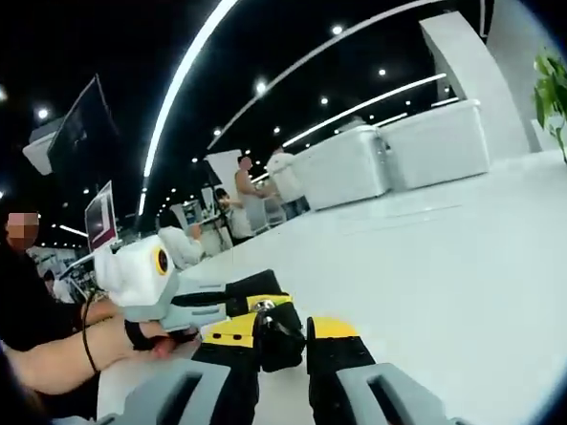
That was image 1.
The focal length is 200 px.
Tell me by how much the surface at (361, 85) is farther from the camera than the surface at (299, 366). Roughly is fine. Roughly 3478 millimeters.
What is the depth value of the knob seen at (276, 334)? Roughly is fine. Roughly 104 millimeters.
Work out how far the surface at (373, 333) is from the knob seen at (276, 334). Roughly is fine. Roughly 80 millimeters.
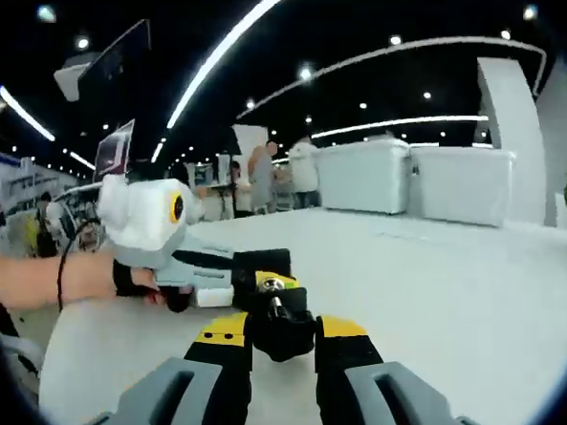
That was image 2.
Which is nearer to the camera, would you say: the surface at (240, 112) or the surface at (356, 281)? The surface at (356, 281).
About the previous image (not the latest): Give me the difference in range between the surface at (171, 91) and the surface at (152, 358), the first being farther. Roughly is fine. Roughly 1753 millimeters.
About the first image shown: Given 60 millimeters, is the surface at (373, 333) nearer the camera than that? Nope.
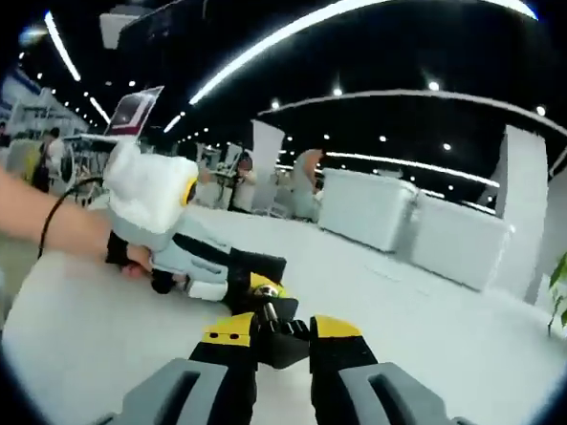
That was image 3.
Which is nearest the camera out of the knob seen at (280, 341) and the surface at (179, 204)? The knob seen at (280, 341).
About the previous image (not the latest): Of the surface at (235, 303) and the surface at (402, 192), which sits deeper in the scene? The surface at (402, 192).
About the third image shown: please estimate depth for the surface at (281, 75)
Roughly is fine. Roughly 2984 millimeters.
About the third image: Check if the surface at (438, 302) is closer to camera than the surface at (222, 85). Yep.
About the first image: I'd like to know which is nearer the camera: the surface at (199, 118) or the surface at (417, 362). The surface at (417, 362).
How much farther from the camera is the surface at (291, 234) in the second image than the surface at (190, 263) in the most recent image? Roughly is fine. 335 millimeters.
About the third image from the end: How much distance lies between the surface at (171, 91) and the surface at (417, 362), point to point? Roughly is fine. Roughly 2845 millimeters.
